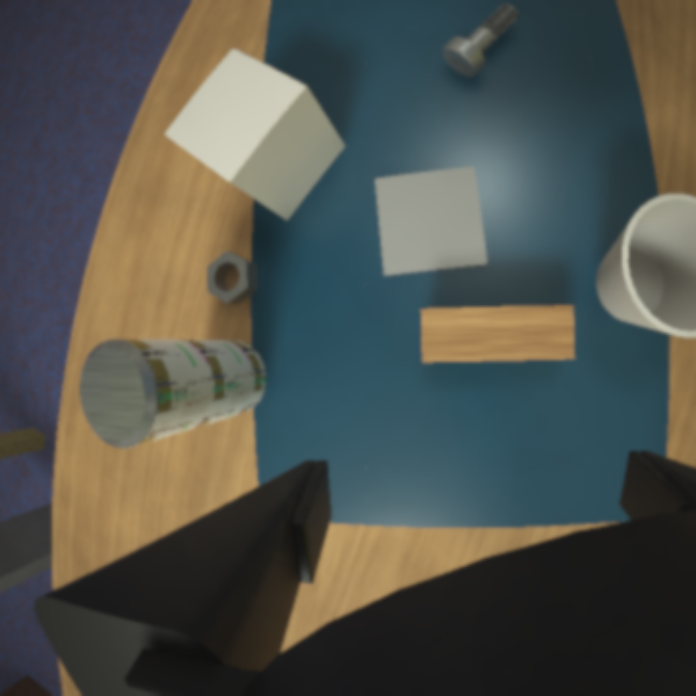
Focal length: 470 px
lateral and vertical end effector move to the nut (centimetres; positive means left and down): [15, -4]
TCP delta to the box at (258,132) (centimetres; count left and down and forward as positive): [10, -12, 16]
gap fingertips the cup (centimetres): 24
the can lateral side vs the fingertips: left
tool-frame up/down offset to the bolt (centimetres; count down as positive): -19
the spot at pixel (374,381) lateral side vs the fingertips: left
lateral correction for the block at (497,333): right
